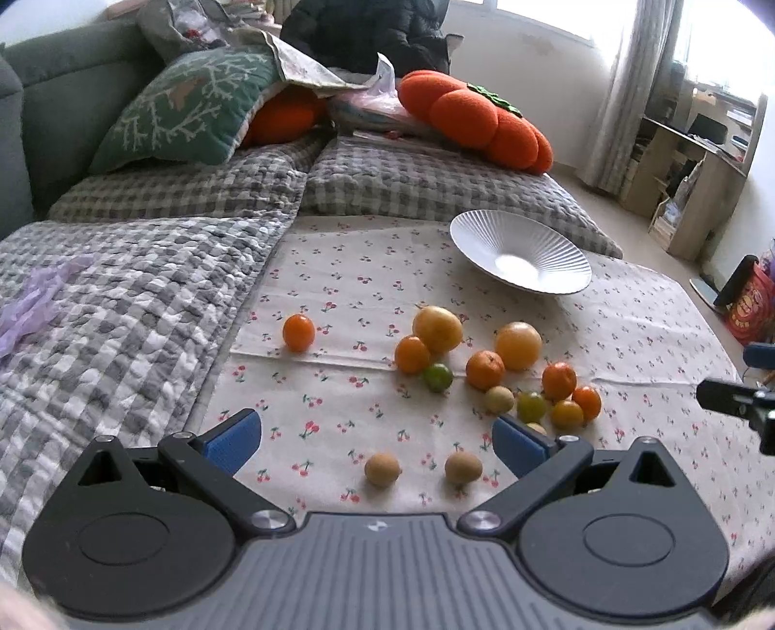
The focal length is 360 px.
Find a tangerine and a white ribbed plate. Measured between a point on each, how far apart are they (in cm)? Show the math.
Tangerine: pixel (297, 329), depth ≈ 33.7 cm
White ribbed plate: pixel (512, 248), depth ≈ 51.8 cm
Difference across the image ≈ 31.1 cm
Depth difference = 51.8 - 33.7 = 18.1 cm
Straight-line distance = √(difference across the image² + depth difference²) = √(31.1² + 18.1²) = 36.0 cm
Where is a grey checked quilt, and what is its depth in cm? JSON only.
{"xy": [359, 176], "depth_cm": 53.7}
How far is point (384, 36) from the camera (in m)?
0.947
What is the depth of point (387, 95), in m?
0.722
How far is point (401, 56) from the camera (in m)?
0.938
